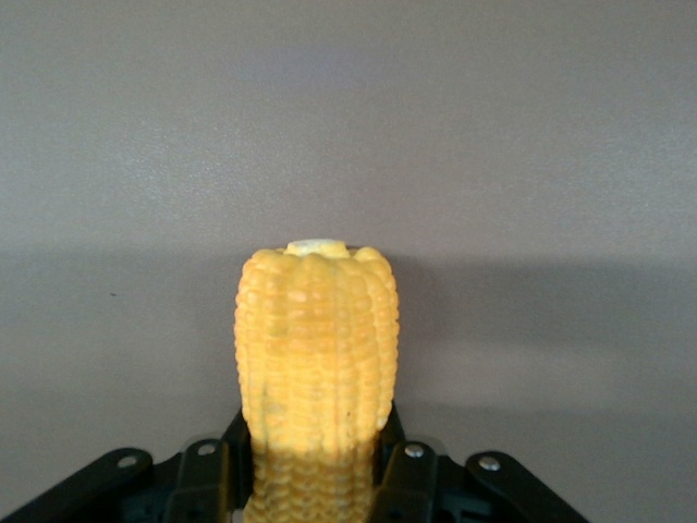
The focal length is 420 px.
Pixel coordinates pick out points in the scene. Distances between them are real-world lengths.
Between the point at (476, 41) and the point at (538, 482), the distance is 13.8 centimetres.
Judging by eye, the point at (426, 479) is 10.2 centimetres from the camera.
The distance from the camera to the point at (173, 291) is 16.2 centimetres.
